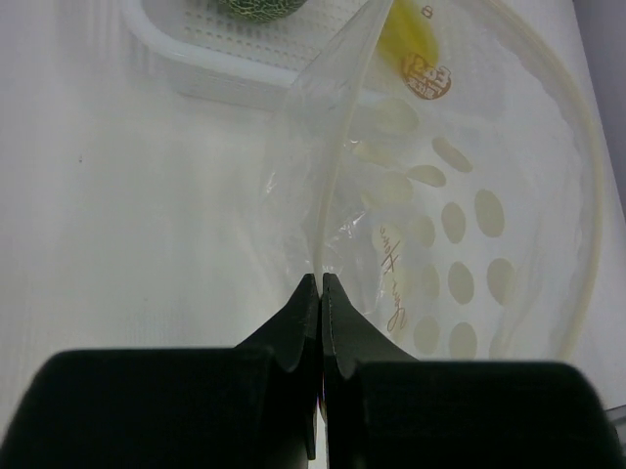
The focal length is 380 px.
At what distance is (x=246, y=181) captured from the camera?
1.118 feet

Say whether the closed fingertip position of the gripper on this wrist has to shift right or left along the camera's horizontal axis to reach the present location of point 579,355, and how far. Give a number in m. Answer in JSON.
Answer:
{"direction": "right", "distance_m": 0.335}

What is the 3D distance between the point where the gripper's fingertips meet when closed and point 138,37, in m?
0.190

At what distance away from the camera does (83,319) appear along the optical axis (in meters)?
0.266

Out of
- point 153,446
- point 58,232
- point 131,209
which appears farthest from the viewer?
point 131,209

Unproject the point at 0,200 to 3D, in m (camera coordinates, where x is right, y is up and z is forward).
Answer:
(-0.218, 0.024, 0.259)

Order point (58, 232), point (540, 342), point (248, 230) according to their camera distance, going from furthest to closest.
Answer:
point (540, 342) → point (248, 230) → point (58, 232)

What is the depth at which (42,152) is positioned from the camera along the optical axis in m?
0.276

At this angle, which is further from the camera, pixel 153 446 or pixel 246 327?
pixel 246 327

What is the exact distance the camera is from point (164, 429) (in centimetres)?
3.0

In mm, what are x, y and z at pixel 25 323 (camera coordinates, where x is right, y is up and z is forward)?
(-194, -59, 251)

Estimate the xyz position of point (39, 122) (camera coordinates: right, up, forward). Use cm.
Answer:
(-20.6, 8.3, 27.9)

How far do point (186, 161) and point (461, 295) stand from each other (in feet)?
1.064

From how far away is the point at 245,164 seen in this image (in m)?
0.344

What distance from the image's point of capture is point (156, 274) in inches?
11.52

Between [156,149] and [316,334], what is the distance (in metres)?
0.274

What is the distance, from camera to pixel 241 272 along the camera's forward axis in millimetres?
321

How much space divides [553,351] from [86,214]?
52.7cm

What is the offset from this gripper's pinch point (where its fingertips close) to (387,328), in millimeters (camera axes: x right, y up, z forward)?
(67, -71, 220)

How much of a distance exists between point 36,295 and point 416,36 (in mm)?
451

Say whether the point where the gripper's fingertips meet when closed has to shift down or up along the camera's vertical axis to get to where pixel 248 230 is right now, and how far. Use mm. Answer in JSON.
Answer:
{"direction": "up", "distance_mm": 24}

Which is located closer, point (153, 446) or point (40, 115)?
point (153, 446)

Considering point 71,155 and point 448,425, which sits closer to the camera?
point 448,425

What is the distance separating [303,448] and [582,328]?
555 mm

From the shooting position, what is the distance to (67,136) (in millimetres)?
286

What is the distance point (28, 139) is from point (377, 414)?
13.18 inches

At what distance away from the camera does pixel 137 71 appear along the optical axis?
31.9cm
